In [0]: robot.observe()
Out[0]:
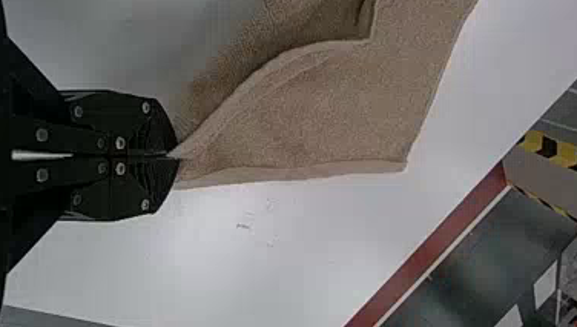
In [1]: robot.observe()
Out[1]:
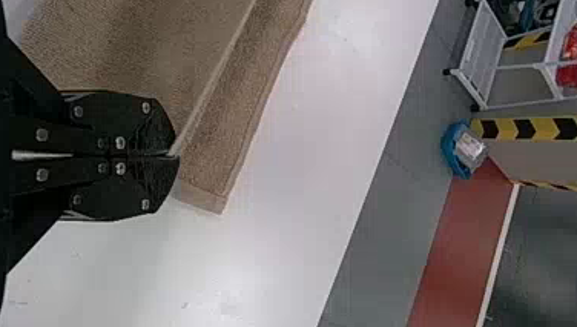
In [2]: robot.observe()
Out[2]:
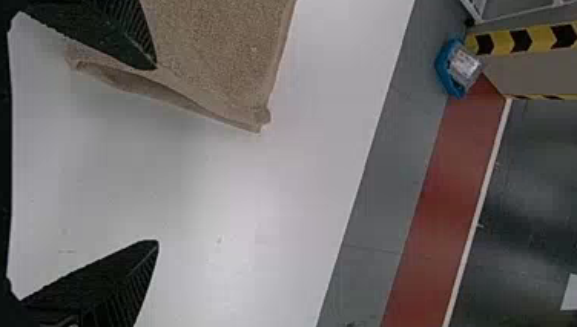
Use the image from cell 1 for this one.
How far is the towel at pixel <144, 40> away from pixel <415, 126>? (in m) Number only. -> 1.77
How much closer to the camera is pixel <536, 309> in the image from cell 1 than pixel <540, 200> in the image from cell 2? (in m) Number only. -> 0.48
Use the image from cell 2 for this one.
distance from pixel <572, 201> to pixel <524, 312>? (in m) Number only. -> 1.74
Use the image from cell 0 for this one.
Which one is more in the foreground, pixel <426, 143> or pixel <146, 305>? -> pixel <146, 305>
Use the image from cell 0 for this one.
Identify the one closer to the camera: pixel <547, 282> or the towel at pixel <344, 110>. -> towel at pixel <344, 110>
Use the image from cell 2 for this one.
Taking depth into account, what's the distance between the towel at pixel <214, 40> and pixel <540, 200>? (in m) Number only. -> 4.32
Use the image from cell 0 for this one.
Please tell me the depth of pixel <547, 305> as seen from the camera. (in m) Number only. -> 6.91
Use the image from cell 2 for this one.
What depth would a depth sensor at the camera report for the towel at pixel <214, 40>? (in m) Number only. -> 0.26
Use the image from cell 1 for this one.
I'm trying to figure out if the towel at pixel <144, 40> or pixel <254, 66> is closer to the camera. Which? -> towel at pixel <144, 40>
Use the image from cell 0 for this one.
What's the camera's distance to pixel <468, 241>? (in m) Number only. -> 3.00
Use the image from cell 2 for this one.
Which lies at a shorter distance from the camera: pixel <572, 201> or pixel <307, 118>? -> pixel <307, 118>
